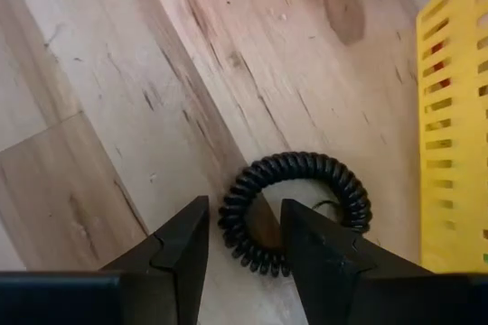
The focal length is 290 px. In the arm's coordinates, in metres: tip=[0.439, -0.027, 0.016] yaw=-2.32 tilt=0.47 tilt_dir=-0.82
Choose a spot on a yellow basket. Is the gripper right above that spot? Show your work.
Yellow basket: at (463, 26)
Where the gripper would land: (250, 215)
Error right in the picture ≈ 0.067 m
Error up in the picture ≈ 0.061 m
Picture right, in the arm's axes = (cos(yaw), sin(yaw)) = (cos(-2.32), sin(-2.32)) = (-0.681, -0.732)
Picture up, in the arm's axes = (-sin(yaw), cos(yaw)) = (0.732, -0.681)
Move = error right * picture right + error up * picture up = 0.067 * (-0.681, -0.732) + 0.061 * (0.732, -0.681) = (-0.001, -0.091) m
New position = tip + move = (0.439, -0.027) + (-0.001, -0.091) = (0.438, -0.118) m
Distance to move = sqrt((-0.001)^2 + (-0.091)^2) = 0.091 m
Lined up (within 0.02 m)? 0.091 >= 0.02, so no
